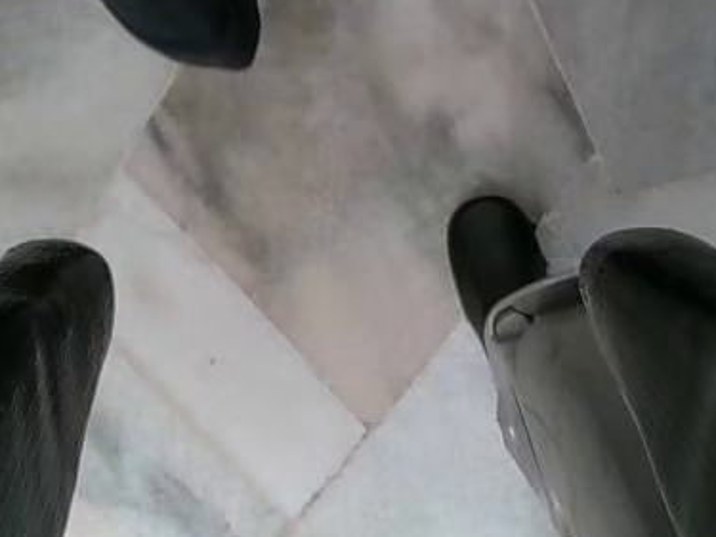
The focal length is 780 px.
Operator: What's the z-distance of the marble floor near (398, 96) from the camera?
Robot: 61.0 cm
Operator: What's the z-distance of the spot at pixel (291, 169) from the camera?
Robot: 62.8 cm
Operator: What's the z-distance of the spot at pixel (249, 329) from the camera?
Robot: 65.2 cm
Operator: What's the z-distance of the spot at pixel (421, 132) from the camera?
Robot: 61.3 cm
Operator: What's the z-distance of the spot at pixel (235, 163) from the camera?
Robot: 63.2 cm
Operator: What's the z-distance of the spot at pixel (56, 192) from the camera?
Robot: 65.7 cm
